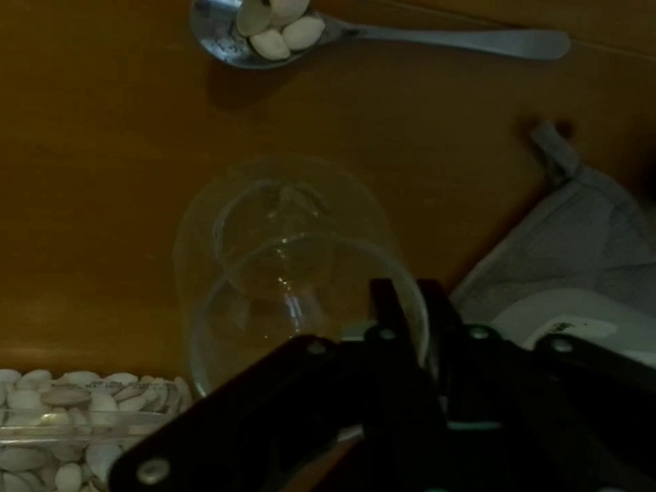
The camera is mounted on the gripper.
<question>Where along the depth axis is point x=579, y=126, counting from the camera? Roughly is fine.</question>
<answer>10 inches</answer>
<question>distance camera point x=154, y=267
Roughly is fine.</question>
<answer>9 inches</answer>
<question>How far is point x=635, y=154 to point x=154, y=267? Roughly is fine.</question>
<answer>10 inches</answer>
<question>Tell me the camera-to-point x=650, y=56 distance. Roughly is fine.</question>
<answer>10 inches</answer>
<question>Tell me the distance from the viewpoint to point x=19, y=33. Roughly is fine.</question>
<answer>8 inches</answer>
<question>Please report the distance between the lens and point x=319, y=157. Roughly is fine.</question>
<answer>9 inches</answer>
